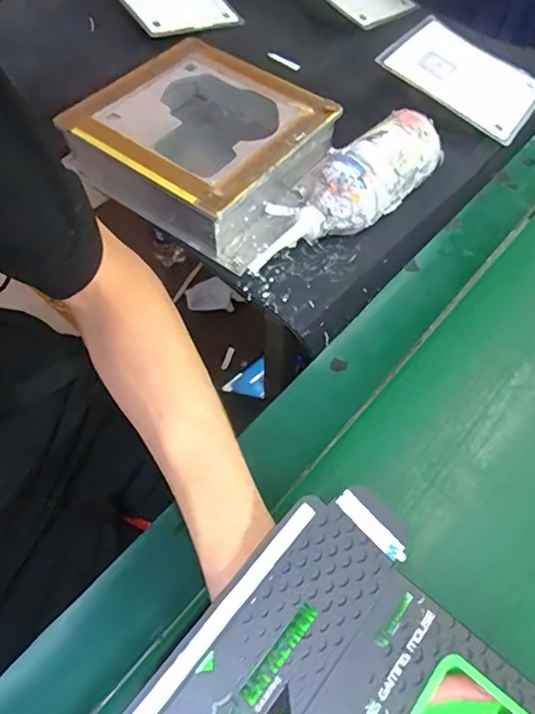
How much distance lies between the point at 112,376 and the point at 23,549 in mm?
229

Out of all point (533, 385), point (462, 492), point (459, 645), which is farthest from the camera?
point (533, 385)

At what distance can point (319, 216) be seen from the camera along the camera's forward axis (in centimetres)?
44.4

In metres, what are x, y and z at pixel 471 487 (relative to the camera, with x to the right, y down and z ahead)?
(0.146, 0.094, 0.352)

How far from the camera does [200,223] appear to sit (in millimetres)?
443

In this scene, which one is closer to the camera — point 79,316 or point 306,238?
point 79,316

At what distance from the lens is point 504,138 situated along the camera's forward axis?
51.9cm

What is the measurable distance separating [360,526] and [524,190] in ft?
1.30

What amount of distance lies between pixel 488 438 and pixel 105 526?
364 millimetres

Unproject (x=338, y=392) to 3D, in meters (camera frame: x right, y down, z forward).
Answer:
(0.057, 0.029, 0.394)

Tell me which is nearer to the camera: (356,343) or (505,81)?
(356,343)

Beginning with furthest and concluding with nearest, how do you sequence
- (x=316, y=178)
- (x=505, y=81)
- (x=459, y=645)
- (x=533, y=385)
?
(x=505, y=81), (x=316, y=178), (x=533, y=385), (x=459, y=645)

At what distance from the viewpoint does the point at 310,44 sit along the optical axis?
0.65 m

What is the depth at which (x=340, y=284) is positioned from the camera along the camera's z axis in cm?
46.3

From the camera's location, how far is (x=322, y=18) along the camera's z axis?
63.9 centimetres

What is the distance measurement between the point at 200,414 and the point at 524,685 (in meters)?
0.23

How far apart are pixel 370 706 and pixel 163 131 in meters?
0.49

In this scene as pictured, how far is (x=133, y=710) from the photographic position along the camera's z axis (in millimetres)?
240

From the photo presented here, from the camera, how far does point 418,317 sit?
1.376 ft

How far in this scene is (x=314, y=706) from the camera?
0.24 metres

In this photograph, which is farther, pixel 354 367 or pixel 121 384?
pixel 354 367

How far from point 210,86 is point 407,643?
22.85 inches

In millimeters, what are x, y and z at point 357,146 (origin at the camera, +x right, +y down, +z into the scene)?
(83, -194, 454)
